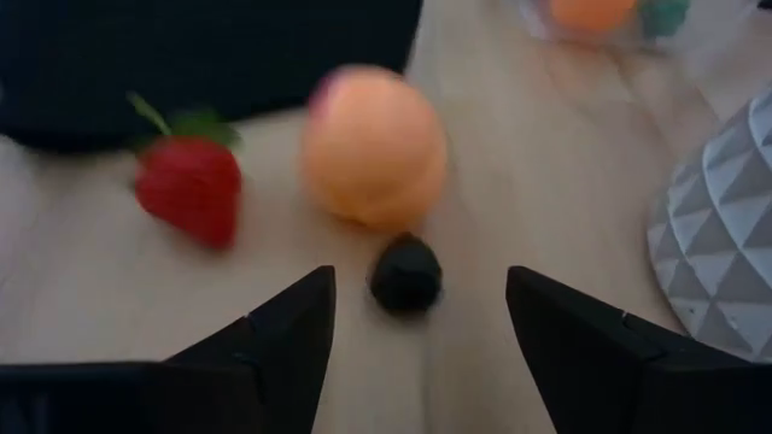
Moving sideways, through which edge could the grey triangle-patterned pot near column 712, row 216 leave the frame after the shorter trip: left or right?
(A) left
(B) right
-> (B) right
If the pale peach-coloured ball near column 374, row 148 slides left in the image, does the sideways gap between it and the strawberry near column 188, row 179 get smaller?
(A) no
(B) yes
-> (B) yes
If a robot misplaced the pale peach-coloured ball near column 374, row 148 onto the strawberry near column 188, row 179's location, which direction in the image fixes it, left or right?
(A) right
(B) left
-> (A) right
To slide the grey triangle-patterned pot near column 712, row 216 away from the centre of the photo, which side of it should I push, left or right?
(A) left
(B) right
-> (A) left
